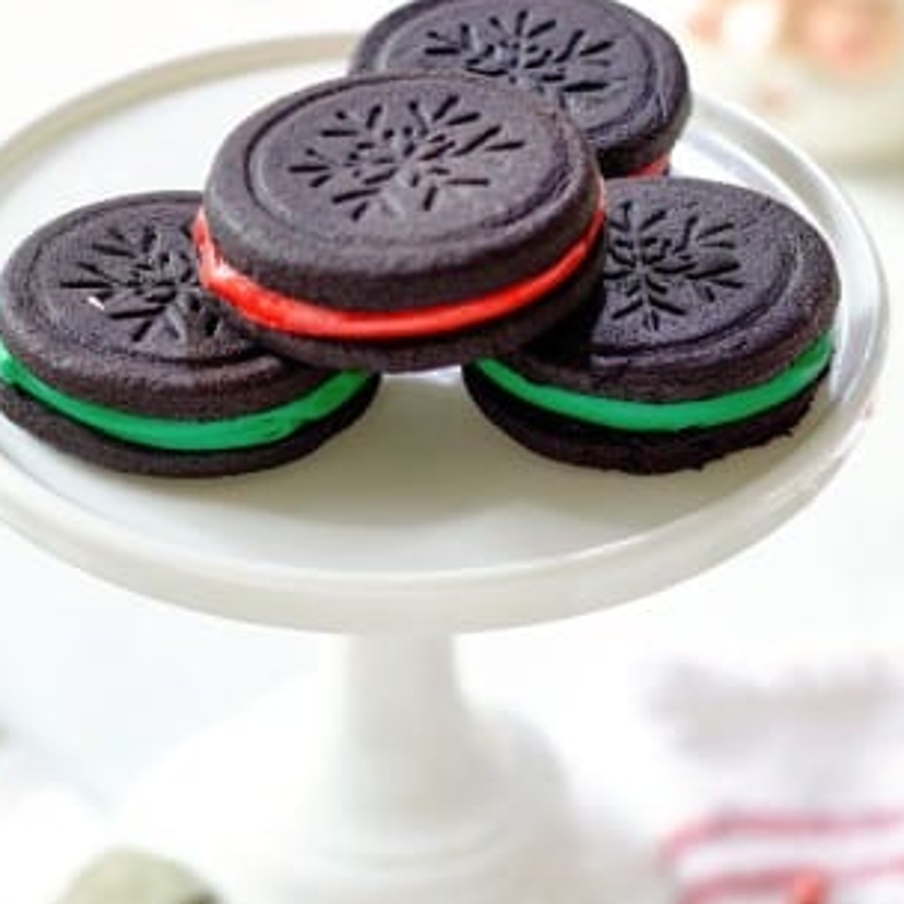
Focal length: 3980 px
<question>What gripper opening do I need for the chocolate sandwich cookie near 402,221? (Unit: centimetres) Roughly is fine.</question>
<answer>6</answer>
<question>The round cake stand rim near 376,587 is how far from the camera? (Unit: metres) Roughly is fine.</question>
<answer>0.61</answer>
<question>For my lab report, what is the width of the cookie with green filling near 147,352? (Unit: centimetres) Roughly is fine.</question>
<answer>6</answer>
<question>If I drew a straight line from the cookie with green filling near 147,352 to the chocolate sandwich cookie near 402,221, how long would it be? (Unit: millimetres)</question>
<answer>47</answer>
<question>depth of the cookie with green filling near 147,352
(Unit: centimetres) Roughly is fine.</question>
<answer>63</answer>
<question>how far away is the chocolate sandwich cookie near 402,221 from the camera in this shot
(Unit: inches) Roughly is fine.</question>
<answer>24</answer>
